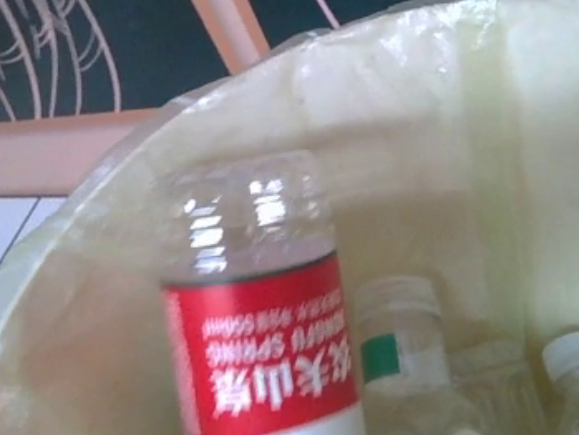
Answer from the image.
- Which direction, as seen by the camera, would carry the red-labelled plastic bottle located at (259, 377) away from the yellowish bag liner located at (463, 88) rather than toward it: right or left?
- Left
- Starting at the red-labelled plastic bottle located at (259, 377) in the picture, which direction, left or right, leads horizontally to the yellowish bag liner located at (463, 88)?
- Right
